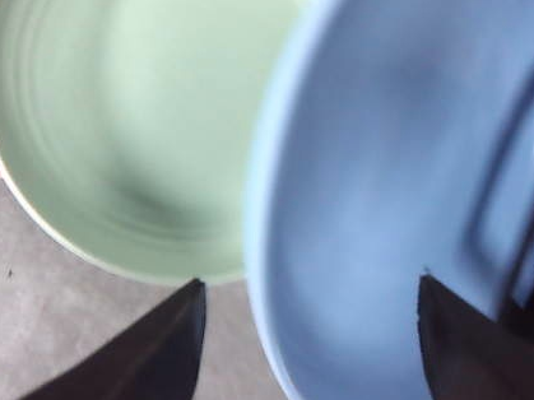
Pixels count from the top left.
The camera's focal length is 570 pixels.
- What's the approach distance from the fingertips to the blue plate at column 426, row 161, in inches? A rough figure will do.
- 5 inches
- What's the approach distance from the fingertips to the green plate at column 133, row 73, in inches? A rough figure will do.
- 7 inches
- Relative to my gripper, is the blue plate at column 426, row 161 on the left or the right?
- right
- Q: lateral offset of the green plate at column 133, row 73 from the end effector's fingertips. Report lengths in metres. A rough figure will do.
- 0.09 metres to the left
